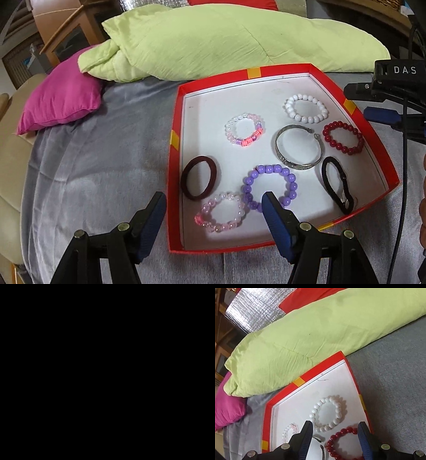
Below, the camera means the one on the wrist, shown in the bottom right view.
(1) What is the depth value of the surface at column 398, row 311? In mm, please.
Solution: About 176 millimetres.
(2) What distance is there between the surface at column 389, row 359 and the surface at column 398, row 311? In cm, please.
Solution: About 10.8 centimetres.
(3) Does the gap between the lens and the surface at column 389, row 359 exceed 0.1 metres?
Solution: Yes.
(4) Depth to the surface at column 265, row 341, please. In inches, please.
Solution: About 11.9 inches.
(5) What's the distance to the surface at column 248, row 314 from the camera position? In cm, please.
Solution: About 71.6 centimetres.
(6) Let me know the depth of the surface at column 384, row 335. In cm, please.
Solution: About 22.2 centimetres.
